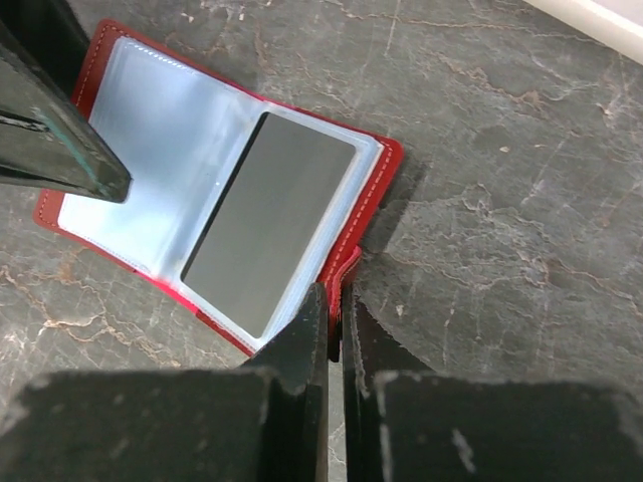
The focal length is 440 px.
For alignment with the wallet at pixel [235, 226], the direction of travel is left.
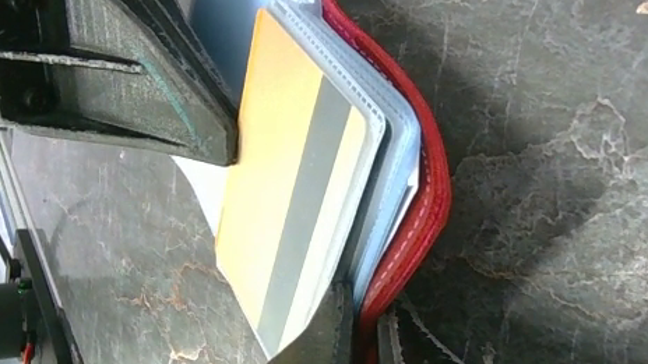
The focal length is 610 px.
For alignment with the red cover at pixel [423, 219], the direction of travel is right.
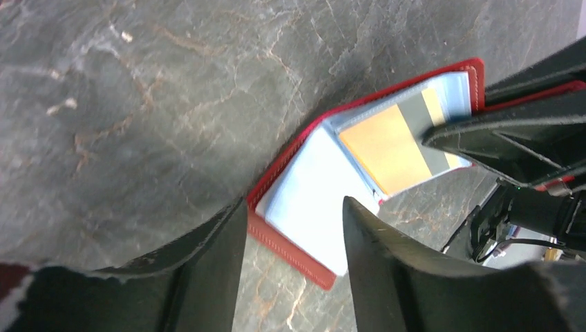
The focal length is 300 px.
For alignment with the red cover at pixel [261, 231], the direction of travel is left.
